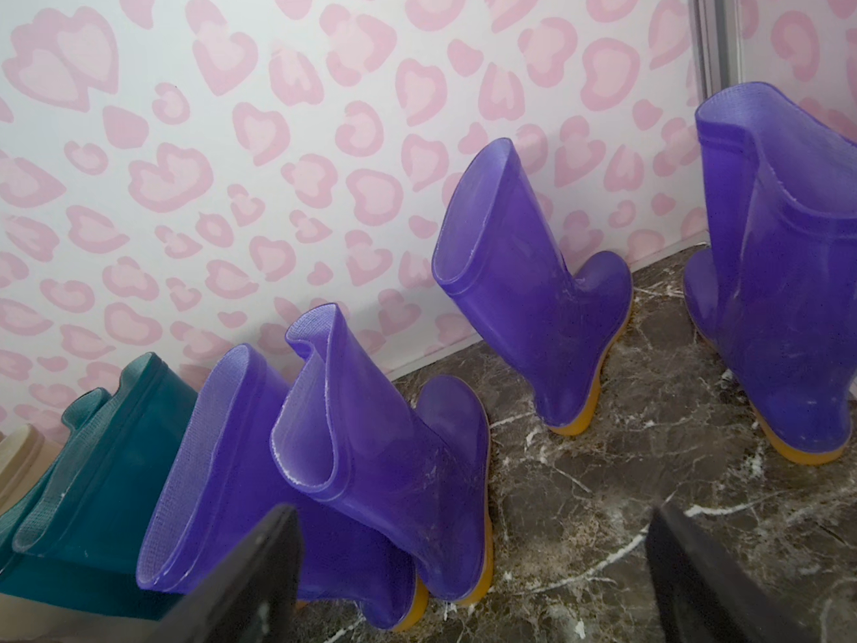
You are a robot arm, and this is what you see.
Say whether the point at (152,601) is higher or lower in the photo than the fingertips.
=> lower
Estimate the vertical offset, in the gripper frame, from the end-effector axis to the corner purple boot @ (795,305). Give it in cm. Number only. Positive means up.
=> -4.3
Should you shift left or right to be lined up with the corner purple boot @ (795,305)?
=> right
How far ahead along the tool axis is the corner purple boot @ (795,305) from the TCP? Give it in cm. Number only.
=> 16.9
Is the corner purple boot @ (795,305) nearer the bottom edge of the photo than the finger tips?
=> no
